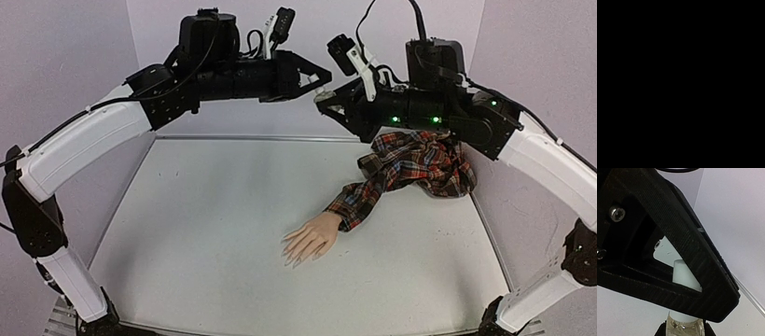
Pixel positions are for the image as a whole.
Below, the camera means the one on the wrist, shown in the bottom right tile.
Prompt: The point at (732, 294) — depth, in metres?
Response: 0.061 metres.

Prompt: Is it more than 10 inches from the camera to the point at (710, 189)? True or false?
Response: True.

